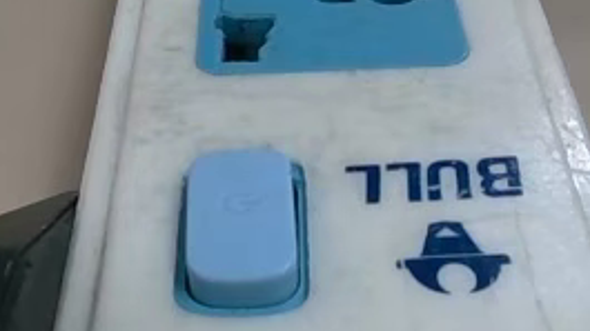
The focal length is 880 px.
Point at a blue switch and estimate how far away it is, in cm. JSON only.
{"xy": [243, 223], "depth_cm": 8.2}
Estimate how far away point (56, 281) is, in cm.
8.6
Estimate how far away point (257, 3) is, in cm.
11.3
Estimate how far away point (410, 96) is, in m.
0.10
